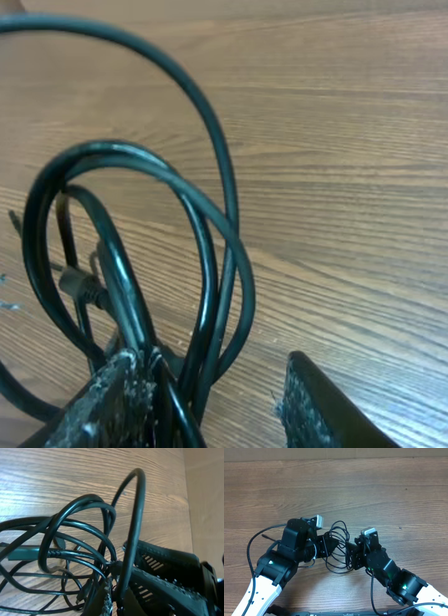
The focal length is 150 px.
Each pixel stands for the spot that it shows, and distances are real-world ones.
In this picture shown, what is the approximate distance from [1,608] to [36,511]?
6.24 inches

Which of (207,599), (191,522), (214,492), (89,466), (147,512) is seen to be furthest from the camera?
(191,522)

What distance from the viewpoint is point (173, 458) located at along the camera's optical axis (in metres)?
0.711

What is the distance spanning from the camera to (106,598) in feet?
0.223

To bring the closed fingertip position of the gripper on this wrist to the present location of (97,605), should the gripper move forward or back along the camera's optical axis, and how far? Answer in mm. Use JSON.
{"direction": "back", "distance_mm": 34}

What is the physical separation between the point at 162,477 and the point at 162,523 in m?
0.195

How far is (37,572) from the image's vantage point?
0.875ft

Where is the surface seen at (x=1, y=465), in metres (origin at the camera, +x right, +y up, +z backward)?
(-0.172, 0.102, -0.239)

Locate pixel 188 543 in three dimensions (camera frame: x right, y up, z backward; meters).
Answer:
(0.405, -0.058, -0.789)

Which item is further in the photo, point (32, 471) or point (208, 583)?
point (32, 471)

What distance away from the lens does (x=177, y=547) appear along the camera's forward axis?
0.688 m

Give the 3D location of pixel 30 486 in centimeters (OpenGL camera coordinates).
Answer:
(-14.2, 8.0, -26.7)

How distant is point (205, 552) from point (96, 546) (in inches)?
27.22

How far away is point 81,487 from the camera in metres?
0.340

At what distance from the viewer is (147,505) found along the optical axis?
1.724ft

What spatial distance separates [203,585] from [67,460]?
324 mm

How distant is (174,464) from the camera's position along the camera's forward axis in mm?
716

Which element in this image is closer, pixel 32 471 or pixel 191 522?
pixel 32 471

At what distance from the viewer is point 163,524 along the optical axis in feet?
1.973

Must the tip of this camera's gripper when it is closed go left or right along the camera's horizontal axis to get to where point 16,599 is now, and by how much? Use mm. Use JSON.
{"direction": "left", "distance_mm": 153}

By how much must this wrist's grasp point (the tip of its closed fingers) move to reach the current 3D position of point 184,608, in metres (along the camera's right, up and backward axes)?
(0.049, -0.021, -0.011)

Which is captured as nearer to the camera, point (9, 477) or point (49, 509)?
point (9, 477)

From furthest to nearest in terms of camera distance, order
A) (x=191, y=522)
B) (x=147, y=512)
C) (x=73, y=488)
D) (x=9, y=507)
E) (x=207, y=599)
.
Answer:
(x=191, y=522), (x=147, y=512), (x=73, y=488), (x=9, y=507), (x=207, y=599)

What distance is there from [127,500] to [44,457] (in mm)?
244

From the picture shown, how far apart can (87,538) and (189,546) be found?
656 mm

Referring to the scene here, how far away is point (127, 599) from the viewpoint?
65 millimetres

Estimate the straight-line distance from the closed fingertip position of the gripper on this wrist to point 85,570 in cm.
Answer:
25.2
